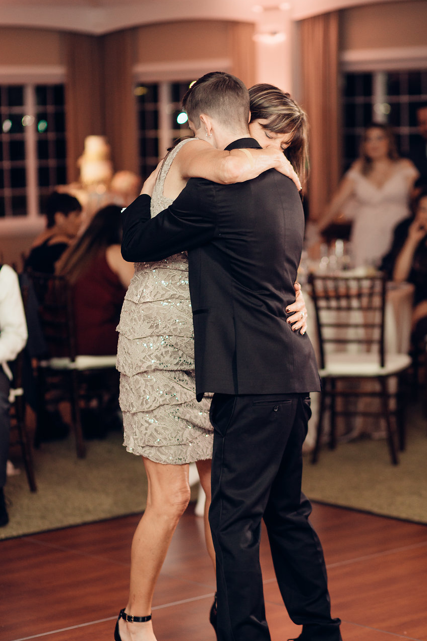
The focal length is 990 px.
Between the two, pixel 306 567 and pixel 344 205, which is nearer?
pixel 306 567

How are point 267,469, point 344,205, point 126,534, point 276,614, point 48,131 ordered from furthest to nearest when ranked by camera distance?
point 48,131
point 344,205
point 126,534
point 276,614
point 267,469

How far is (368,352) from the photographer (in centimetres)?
544

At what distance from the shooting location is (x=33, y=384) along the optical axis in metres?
4.91

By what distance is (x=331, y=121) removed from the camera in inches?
424

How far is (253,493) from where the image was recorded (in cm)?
231

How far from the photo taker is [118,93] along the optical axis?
40.3 feet

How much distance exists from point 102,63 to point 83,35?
1.30 feet

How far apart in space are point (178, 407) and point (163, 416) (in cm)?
4

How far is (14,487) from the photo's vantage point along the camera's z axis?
4722 mm

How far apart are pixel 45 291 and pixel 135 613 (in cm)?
312

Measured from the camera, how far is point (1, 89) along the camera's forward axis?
12.5 meters

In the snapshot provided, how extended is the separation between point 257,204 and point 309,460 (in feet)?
10.3

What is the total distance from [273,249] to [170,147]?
1.44 ft

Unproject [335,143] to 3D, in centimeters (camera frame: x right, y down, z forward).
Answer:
(132, -192, 1080)

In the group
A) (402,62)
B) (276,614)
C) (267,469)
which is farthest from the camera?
(402,62)

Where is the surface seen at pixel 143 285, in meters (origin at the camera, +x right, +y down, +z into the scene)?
(-0.17, -0.09, 2.50)

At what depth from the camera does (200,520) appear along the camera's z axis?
13.6ft

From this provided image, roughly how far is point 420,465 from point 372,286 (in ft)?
3.11

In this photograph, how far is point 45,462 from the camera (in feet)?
17.1

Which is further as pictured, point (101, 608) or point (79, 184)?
point (79, 184)

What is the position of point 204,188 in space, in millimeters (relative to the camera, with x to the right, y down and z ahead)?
(-19, -297, 2236)

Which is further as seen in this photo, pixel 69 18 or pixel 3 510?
pixel 69 18
